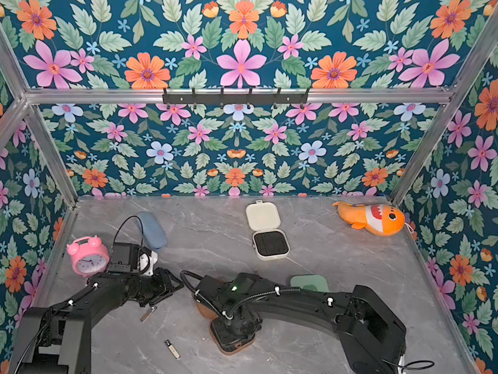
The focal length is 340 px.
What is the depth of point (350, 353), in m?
0.500
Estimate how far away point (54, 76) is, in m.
0.921
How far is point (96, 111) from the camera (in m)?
1.002
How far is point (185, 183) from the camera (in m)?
1.216
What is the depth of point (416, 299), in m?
0.984
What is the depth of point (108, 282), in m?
0.667
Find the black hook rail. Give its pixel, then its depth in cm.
(249, 98), 93.6 cm
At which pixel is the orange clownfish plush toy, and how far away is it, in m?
(378, 219), 1.065 m
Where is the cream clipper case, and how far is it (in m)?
(270, 242), 1.098 m
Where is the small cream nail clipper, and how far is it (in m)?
(177, 354), 0.875 m
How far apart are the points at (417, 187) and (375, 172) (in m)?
0.144
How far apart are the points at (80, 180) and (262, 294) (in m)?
0.888
